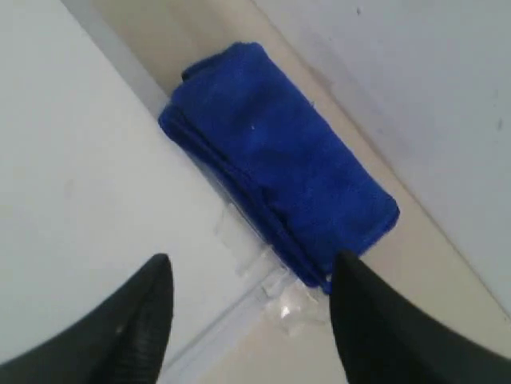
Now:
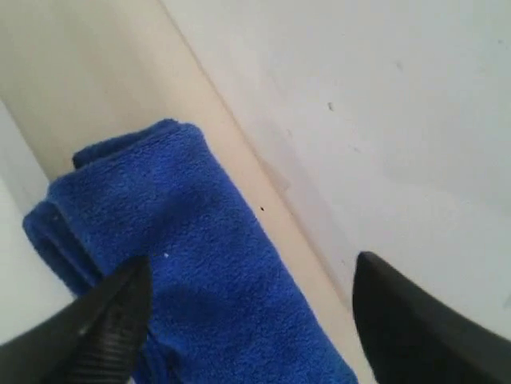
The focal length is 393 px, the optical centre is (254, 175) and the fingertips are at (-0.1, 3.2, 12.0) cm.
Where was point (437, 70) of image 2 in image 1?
out of view
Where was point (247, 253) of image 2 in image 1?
[305, 124]
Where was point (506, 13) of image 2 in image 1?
out of view
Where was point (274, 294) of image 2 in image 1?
[327, 146]
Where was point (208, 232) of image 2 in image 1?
[277, 113]
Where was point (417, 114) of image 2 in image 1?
out of view
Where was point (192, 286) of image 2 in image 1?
[271, 145]
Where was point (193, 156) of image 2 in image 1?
[260, 64]
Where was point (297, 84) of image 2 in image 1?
out of view
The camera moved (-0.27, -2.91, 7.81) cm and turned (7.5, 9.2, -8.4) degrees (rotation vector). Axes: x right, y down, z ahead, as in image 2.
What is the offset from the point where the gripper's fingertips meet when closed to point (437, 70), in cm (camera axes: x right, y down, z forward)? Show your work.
Same point in image 1: out of view, so can't triangulate
Estimated depth ≈ 12.8 cm
Right of the camera = (x - centre x) * depth / focal length = (437 - 254) * 12.8 / 393 = 6.0 cm
Down from the camera = (y - centre y) * depth / focal length = (70 - 175) * 12.8 / 393 = -3.4 cm
Offset = (right, down, depth) - fingertips = (6.0, -3.4, 12.8) - (-0.1, 3.2, 12.0) = (6.1, -6.6, 0.8) cm
Between the fingers? no
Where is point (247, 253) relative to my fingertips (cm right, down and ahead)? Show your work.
Same point in image 1: (305, 124)
Lens distortion: small
Corrected for the turn = (305, 124) rotated by (-7.5, -9.2, 8.4) degrees = (245, 179)
Disparity in y = 179 - 253 = -74 px
Pixels from centre = 179 - 175 = 4 px
Depth = (focal length * move down - pixels from centre * move ahead) / disparity = (393 * (-2.91) - 4 * 7.81) / (-74) = (-1143.63 - 31.24) / (-74) = -1174.87 / (-74) = 15.9 cm
Right of the camera = (x - centre x) * depth / focal length = (247 - 254) * 15.9 / 393 = -0.3 cm
Down from the camera = (y - centre y) * depth / focal length = (253 - 175) * 15.9 / 393 = 3.2 cm
Offset = (right, down, depth) - fingertips = (-0.3, 3.2, 15.9) - (-0.1, 3.2, 12.0) = (-0.2, 0.0, 3.9) cm
Between the fingers? no
